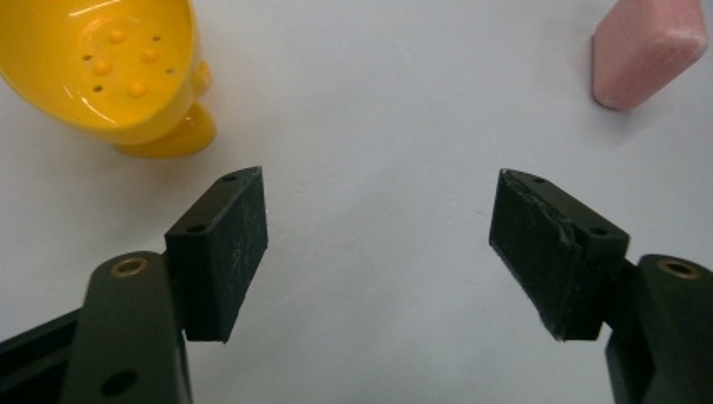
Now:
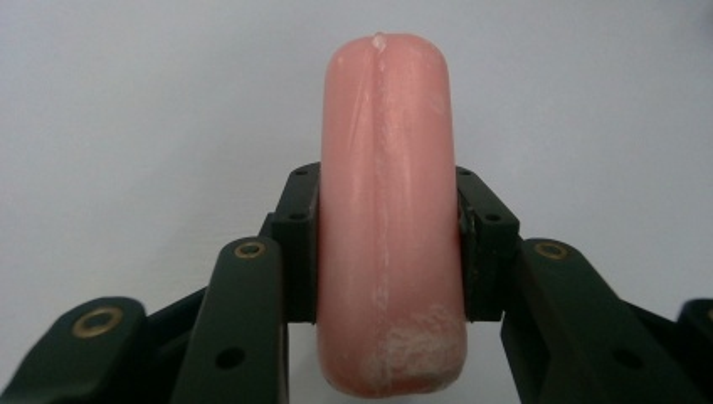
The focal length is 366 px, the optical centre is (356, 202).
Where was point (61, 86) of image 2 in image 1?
out of view
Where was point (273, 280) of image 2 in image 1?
on the gripper
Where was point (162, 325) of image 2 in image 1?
on the gripper
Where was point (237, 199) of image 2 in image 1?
[515, 36]
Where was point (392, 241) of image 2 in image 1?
out of view
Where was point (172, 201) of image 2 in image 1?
[478, 25]
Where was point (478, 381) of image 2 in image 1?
[656, 157]
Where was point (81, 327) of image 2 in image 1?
on the gripper
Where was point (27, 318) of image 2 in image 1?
[399, 49]
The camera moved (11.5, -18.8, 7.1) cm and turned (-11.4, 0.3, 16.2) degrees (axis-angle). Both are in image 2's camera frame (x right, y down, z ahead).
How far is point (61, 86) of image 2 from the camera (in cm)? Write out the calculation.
Match in image 1: out of view, so can't triangulate
Estimated depth ≈ 16.3 cm
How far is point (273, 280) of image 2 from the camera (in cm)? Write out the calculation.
Match in image 1: it moves with the camera, so can't triangulate
Estimated depth ≈ 6.6 cm
